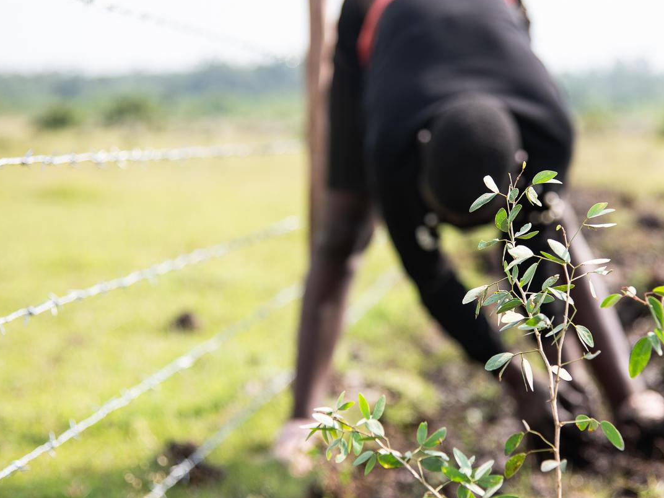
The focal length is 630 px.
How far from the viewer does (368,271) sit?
15.4ft

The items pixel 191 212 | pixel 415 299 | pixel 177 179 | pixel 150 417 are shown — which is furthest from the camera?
pixel 177 179

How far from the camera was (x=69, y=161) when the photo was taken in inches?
60.4

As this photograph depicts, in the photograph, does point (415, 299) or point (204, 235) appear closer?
point (415, 299)

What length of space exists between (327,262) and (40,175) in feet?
37.9

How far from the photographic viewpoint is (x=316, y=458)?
2166 mm

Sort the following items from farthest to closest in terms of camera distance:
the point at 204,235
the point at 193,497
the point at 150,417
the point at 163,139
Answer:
1. the point at 163,139
2. the point at 204,235
3. the point at 150,417
4. the point at 193,497

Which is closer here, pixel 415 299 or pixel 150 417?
pixel 150 417

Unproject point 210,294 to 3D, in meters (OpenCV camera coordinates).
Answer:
(-0.80, 0.30, 4.28)

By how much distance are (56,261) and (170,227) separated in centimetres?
161

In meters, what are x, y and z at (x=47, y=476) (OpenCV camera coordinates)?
(-0.95, 0.76, 2.20)

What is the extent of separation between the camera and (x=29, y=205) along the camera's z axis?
8448 mm

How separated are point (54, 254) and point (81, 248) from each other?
0.25 metres

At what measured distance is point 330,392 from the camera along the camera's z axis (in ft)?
9.01

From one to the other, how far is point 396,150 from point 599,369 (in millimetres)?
1007

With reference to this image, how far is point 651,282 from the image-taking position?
331 centimetres

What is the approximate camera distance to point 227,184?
35.0 feet

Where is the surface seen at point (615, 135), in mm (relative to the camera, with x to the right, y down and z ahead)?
(7228, -2881, 15365)

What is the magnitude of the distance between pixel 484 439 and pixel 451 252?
2587 mm

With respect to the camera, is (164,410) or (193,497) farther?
(164,410)

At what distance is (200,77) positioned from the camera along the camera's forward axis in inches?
3021

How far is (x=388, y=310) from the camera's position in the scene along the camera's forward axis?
3.77 m

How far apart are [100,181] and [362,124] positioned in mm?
10016
